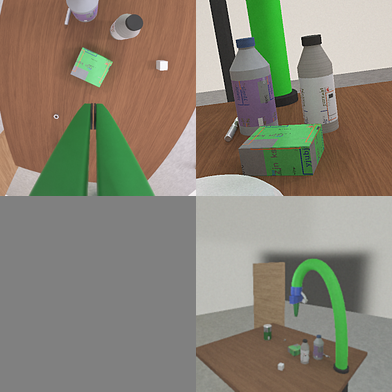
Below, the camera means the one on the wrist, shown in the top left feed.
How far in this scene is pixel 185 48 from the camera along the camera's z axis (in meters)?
0.337

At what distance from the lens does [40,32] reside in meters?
0.310

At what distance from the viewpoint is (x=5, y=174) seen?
970mm

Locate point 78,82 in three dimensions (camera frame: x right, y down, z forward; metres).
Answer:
(-0.059, -0.048, 0.377)

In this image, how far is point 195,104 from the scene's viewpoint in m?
0.426

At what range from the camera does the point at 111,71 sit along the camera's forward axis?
36.7 centimetres

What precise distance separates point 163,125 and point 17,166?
1802mm

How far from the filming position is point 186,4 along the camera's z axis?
27.4 cm

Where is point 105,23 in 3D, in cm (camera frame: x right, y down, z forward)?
(2.2, -20.7, 31.1)

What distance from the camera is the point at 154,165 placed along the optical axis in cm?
56.7

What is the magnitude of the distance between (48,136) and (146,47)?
47.2 centimetres

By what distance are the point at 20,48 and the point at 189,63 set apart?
570 mm

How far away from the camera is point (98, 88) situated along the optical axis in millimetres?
387

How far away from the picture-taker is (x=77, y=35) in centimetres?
32.2

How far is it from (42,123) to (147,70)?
0.411m

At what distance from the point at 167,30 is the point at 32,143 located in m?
0.668

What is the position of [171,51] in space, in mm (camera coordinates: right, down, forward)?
(238, -150, 343)
